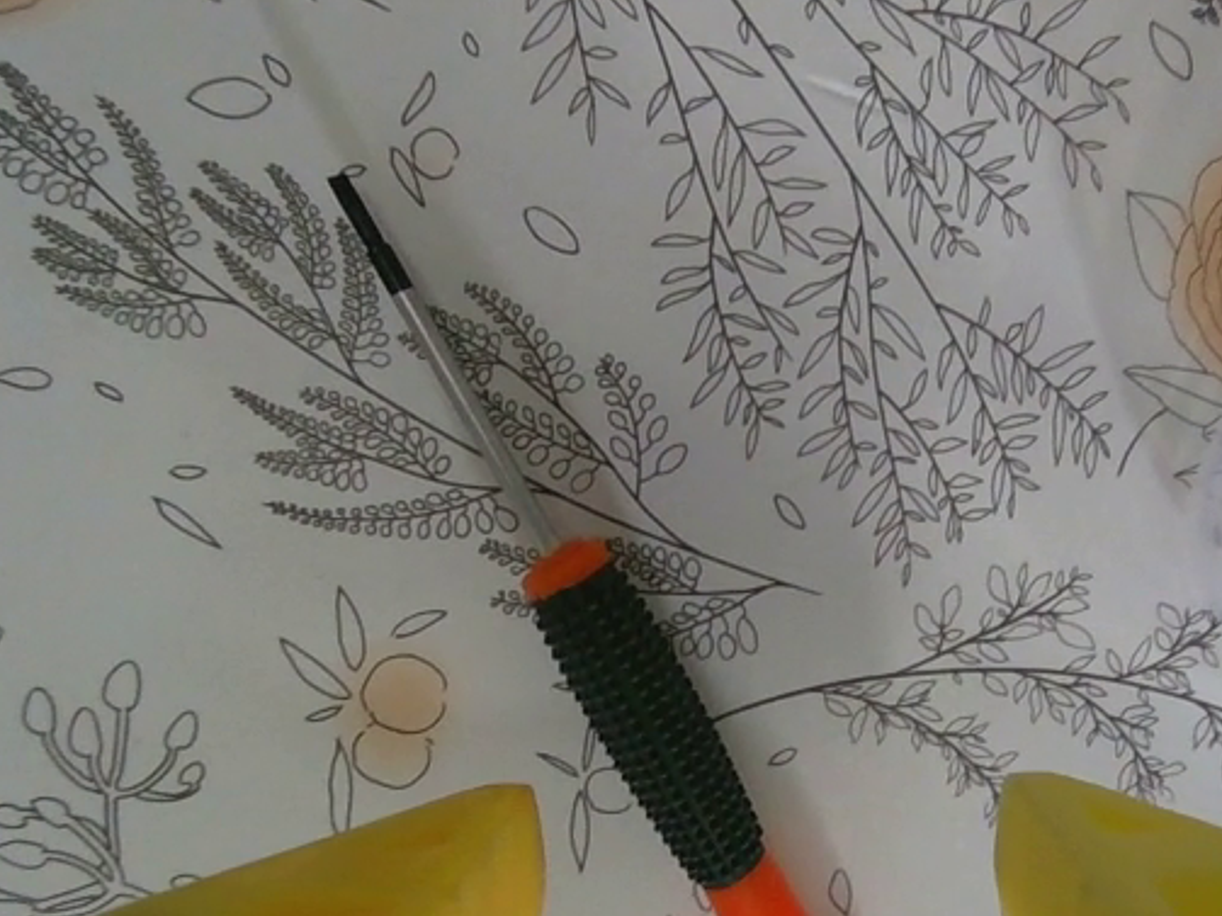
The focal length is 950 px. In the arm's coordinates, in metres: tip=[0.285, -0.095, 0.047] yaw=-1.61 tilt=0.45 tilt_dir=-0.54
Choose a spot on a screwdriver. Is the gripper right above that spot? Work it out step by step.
Screwdriver: pixel (630, 683)
Going straight down, the gripper lands at: (725, 745)
Offset right in the image ≈ -0.012 m
Offset up in the image ≈ 0.009 m
Image right, in the arm's axes = (cos(yaw), sin(yaw)) = (cos(-1.61), sin(-1.61)) = (-0.039, -0.999)
Image up, in the arm's axes = (-sin(yaw), cos(yaw)) = (0.999, -0.039)
Move = offset right · image right + offset up · image up = -0.012 · (-0.039, -0.999) + 0.009 · (0.999, -0.039) = (0.009, 0.012) m
Goal = tip + move = (0.285, -0.095) + (0.009, 0.012) = (0.294, -0.083) m
Length of the move = √(0.009² + 0.012²) = 0.015 m
Lined up (within 0.02 m)? 0.015 < 0.02, so yes
